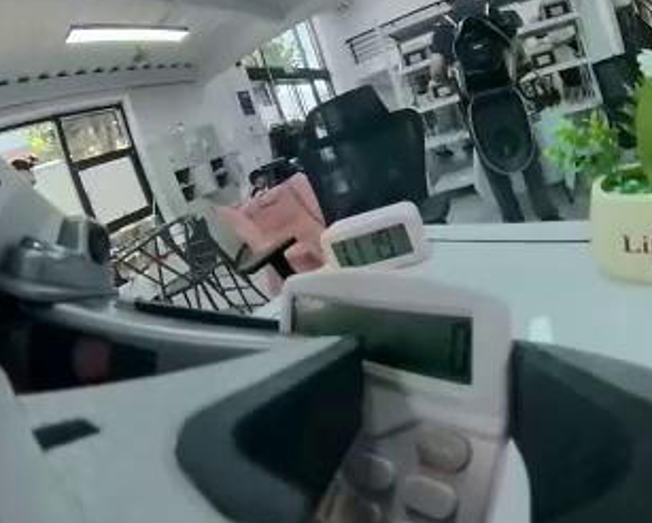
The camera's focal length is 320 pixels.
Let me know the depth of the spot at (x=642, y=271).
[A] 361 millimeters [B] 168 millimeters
[B] 168 millimeters
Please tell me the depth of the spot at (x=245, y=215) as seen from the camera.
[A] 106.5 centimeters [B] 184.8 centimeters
[B] 184.8 centimeters
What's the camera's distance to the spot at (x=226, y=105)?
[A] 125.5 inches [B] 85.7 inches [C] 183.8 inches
[C] 183.8 inches
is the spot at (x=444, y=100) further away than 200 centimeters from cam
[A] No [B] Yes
[B] Yes
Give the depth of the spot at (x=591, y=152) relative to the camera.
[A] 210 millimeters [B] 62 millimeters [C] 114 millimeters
[A] 210 millimeters
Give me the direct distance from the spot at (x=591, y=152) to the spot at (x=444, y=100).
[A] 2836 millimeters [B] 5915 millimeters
[A] 2836 millimeters
